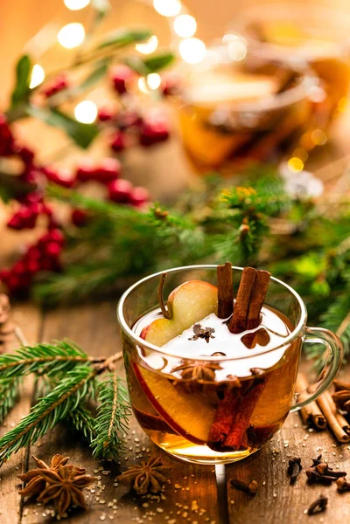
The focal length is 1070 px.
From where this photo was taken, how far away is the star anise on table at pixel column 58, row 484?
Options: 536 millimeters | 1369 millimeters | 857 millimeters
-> 536 millimeters
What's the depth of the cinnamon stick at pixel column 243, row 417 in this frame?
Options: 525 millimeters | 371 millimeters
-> 525 millimeters
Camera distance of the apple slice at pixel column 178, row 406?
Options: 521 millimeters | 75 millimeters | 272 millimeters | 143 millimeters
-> 521 millimeters
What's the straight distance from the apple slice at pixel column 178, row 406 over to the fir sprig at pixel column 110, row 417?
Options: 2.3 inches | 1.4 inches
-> 2.3 inches
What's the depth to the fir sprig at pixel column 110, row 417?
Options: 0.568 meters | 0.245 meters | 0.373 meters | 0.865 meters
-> 0.568 meters
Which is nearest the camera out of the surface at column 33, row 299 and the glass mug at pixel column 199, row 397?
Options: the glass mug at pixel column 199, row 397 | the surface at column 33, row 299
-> the glass mug at pixel column 199, row 397
